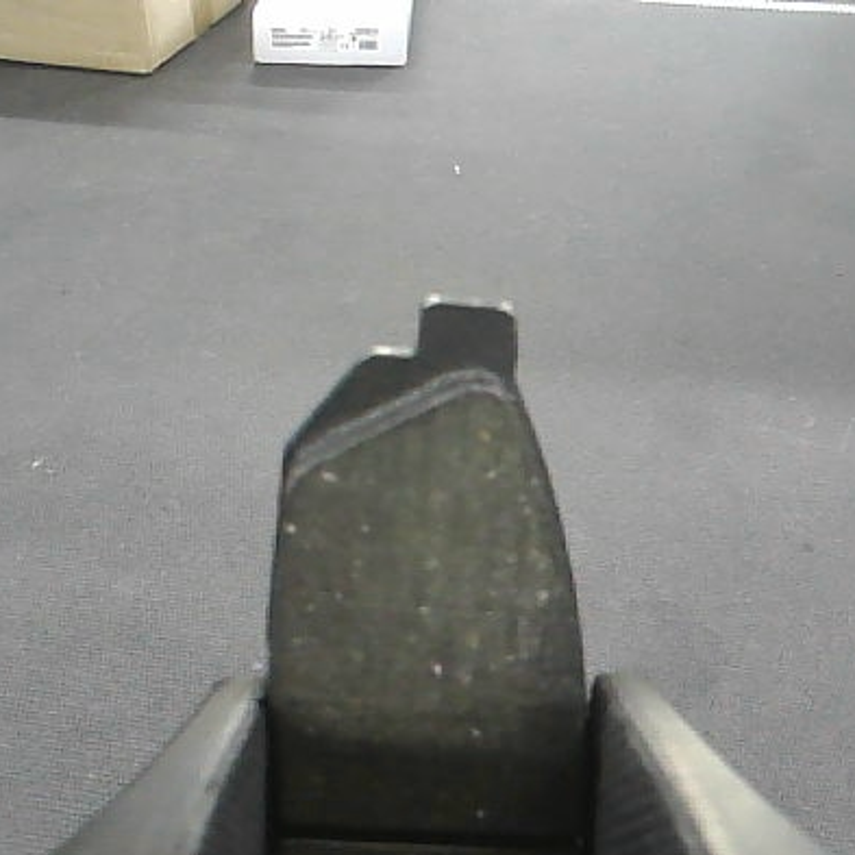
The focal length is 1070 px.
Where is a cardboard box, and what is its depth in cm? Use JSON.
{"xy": [292, 31], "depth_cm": 95.6}
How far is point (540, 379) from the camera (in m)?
0.596
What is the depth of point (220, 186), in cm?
78.1
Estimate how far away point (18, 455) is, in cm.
53.6
